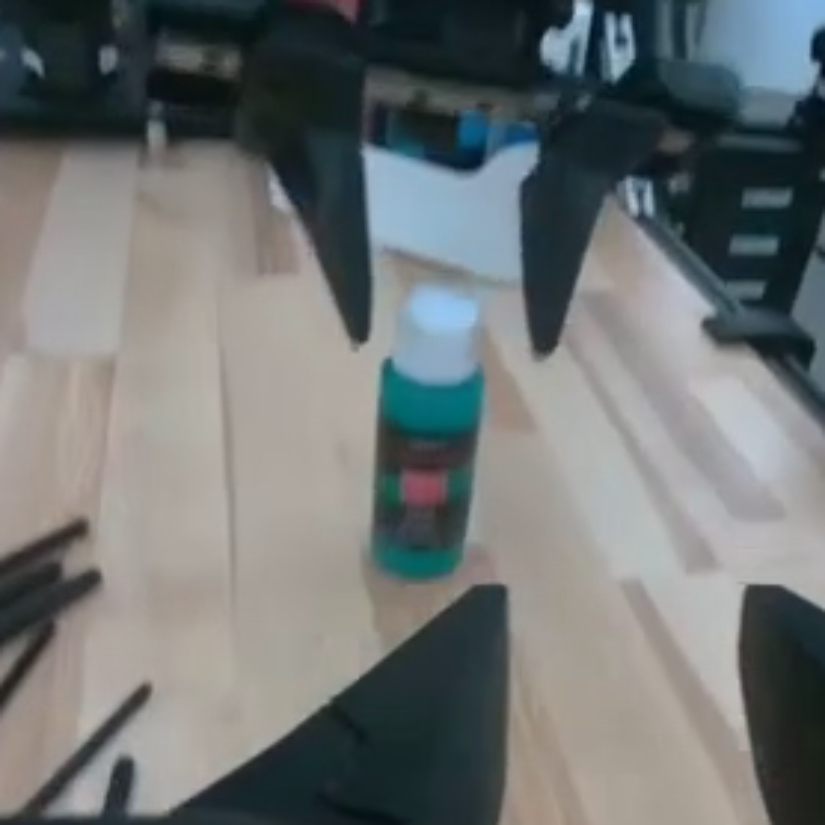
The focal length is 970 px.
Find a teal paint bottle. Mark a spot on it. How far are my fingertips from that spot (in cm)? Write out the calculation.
Where the fingertips would meet: pixel (644, 632), depth ≈ 11.0 cm
Teal paint bottle: pixel (425, 396), depth ≈ 29.5 cm
Forward = object depth − fingertip depth = 29.5 − 11.0 = 18.5 cm
Right of the fingertips ≈ -5.0 cm
Down from the fingertips ≈ -4.0 cm
Distance = √(forward² + right² + down²) = √(18.5² + (-5.0)² + (-4.0)²) = 19.6 cm
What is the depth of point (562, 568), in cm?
35.6
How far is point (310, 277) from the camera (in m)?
0.52
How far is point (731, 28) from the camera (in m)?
3.79
